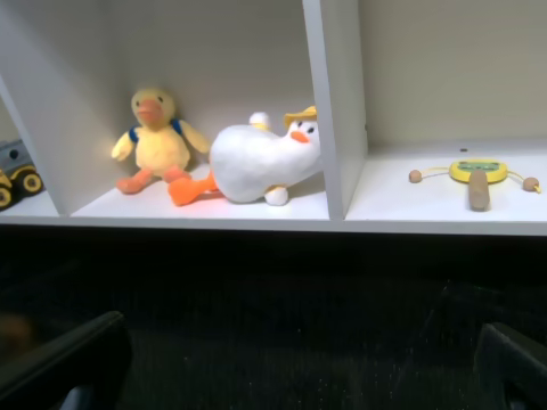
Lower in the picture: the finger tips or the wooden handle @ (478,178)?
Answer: The finger tips are lower in the picture.
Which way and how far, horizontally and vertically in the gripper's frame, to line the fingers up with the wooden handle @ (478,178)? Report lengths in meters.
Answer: Shift 0.148 meters to the right and 0.061 meters down.
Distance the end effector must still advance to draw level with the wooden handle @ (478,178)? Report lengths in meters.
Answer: Roughly 0.237 meters.
